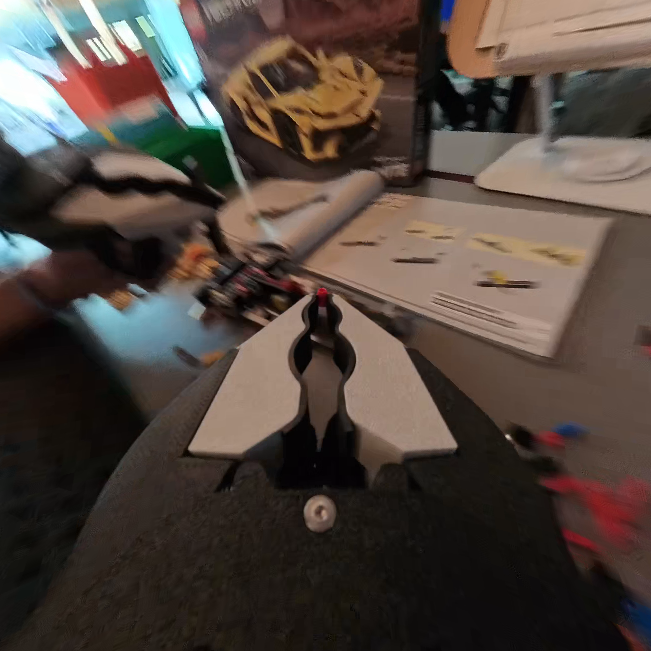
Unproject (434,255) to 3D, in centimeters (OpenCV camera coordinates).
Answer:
(11.7, -7.5, 29.3)

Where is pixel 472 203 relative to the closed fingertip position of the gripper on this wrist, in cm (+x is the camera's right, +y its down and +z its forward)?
(18.7, -14.0, 19.3)

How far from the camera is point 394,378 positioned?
0.083 m

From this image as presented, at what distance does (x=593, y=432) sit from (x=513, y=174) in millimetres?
341

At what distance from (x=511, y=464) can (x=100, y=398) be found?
29.3 centimetres

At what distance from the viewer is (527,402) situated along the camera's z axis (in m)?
0.182

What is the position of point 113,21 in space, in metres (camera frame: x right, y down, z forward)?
(-3.101, -4.442, 3.987)

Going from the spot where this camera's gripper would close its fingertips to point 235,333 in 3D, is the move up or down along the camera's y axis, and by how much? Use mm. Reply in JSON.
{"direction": "down", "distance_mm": 24}

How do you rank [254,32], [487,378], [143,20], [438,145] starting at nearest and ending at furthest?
[487,378], [254,32], [438,145], [143,20]

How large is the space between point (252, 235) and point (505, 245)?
32.7 cm

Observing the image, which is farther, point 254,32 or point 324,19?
point 254,32

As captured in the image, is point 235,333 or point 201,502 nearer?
point 201,502

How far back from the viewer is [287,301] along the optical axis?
0.263 meters

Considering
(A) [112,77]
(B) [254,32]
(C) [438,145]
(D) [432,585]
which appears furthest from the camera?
(A) [112,77]

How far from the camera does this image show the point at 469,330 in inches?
8.83

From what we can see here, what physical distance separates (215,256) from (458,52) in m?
0.378

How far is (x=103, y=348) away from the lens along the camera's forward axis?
312 mm

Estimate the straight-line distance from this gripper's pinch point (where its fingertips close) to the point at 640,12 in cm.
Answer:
32.4

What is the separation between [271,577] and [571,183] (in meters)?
0.459

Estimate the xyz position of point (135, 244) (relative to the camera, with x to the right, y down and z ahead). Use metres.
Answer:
(-0.136, -0.058, 0.195)

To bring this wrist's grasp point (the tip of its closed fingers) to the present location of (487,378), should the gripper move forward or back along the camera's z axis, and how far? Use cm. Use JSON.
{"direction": "forward", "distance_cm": 4.5}

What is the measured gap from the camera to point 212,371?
8.6 cm

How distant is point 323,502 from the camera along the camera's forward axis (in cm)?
5.2

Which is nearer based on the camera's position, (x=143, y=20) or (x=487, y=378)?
(x=487, y=378)

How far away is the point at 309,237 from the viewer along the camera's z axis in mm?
335

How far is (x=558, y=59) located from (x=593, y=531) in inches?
14.02

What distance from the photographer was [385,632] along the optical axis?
3.8 centimetres
